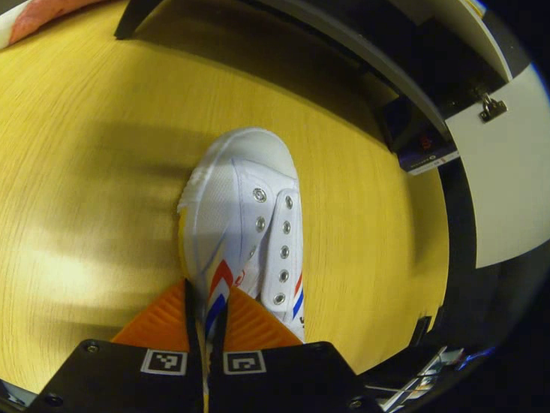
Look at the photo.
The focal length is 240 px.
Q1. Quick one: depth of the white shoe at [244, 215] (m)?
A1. 0.138 m

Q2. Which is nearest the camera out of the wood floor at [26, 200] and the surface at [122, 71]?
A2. the wood floor at [26, 200]

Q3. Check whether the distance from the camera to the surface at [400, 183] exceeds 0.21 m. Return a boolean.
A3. true

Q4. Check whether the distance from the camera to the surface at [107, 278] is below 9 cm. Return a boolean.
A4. false

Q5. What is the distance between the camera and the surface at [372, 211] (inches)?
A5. 12.0 in

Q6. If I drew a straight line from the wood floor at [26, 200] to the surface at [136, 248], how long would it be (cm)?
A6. 9.3 cm

